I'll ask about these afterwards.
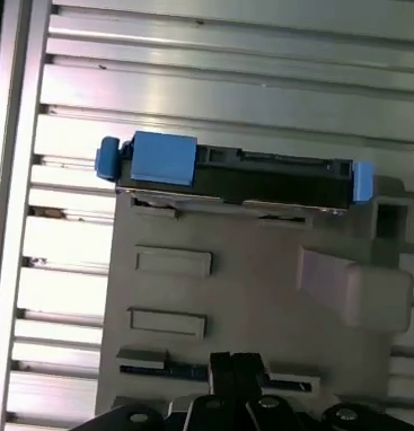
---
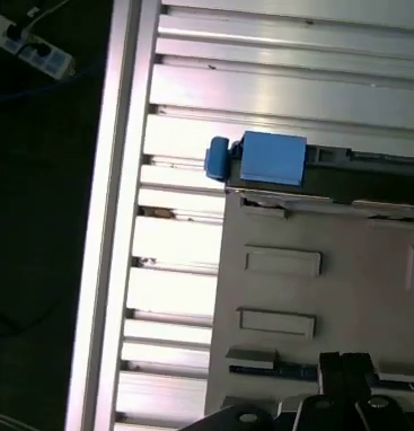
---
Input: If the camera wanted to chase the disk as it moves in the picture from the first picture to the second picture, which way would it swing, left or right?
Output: right
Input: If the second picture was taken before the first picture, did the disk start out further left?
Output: no
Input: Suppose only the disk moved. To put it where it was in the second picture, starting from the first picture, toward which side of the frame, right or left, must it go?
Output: right
